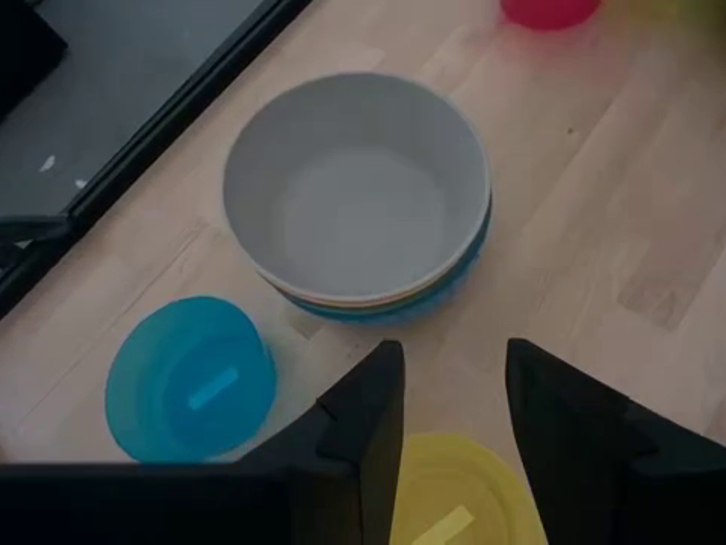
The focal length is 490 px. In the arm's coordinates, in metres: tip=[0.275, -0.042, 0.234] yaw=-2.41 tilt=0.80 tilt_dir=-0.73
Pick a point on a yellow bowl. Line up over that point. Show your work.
Yellow bowl: pixel (446, 488)
Going straight down, the gripper lands at: (470, 460)
Error right in the picture: about -0.017 m
Error up in the picture: about -0.017 m
Picture right, in the arm's axes = (cos(yaw), sin(yaw)) = (cos(-2.41), sin(-2.41)) = (-0.744, -0.668)
Picture up, in the arm's axes = (-sin(yaw), cos(yaw)) = (0.668, -0.744)
Move = error right * picture right + error up * picture up = -0.017 * (-0.744, -0.668) + (-0.017) * (0.668, -0.744) = (0.001, 0.024) m
Target = tip + move = (0.275, -0.042) + (0.001, 0.024) = (0.276, -0.018) m
Length of the move = sqrt(0.001^2 + 0.024^2) = 0.024 m
Already lined up (within 0.02 m)? 0.024 >= 0.02, so no
